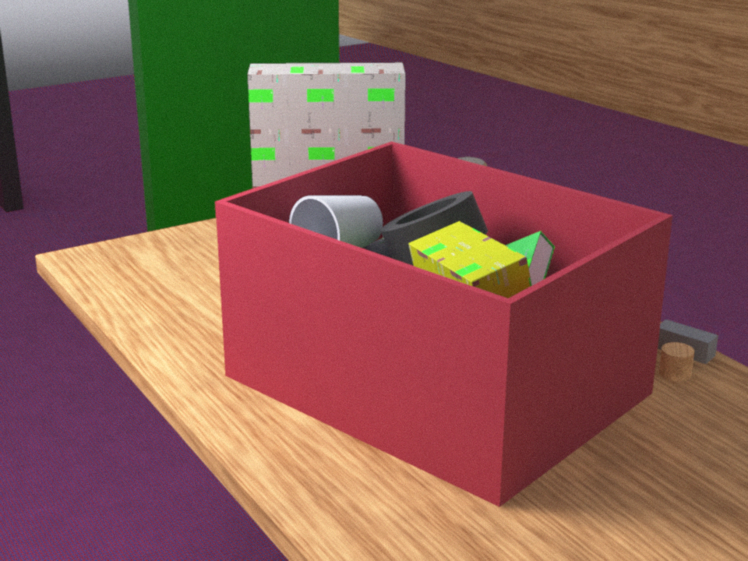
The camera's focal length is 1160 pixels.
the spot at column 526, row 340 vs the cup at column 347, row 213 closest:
The spot at column 526, row 340.
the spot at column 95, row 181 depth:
439 cm.
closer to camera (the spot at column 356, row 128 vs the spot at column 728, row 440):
The spot at column 728, row 440.
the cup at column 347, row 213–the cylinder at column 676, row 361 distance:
42 cm.
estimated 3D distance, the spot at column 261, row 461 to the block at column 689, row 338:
55 cm.
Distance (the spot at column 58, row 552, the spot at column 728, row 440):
153 cm.
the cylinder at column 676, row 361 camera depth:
136 cm.
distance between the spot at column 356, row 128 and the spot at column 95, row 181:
306 cm.
